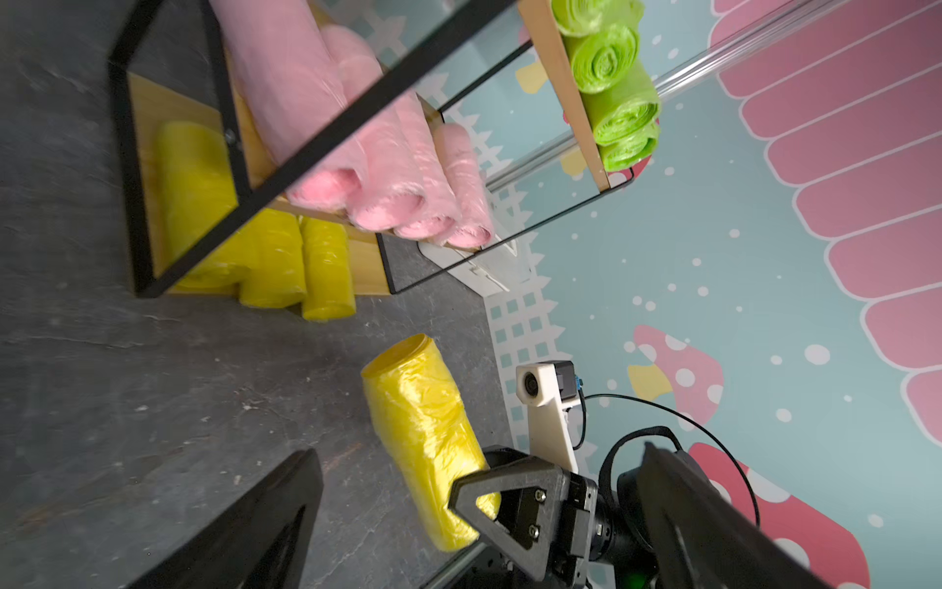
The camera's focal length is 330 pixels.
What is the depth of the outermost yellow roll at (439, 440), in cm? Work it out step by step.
True size ≈ 5.1 cm
Endpoints: (396, 462), (470, 425)
Size in pixels = √((470 - 396)² + (462 - 425)²) = 83 px
Depth = focal length × true size / size in pixels = 330 × 5.1 / 83 = 20.3 cm
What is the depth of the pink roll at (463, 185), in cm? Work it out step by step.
True size ≈ 13.5 cm
Endpoints: (455, 123), (471, 247)
Size in pixels = √((471 - 455)² + (247 - 123)²) = 125 px
Depth = focal length × true size / size in pixels = 330 × 13.5 / 125 = 35.6 cm
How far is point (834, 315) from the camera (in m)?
0.530
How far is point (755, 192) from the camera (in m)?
0.619
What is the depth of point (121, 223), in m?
0.263
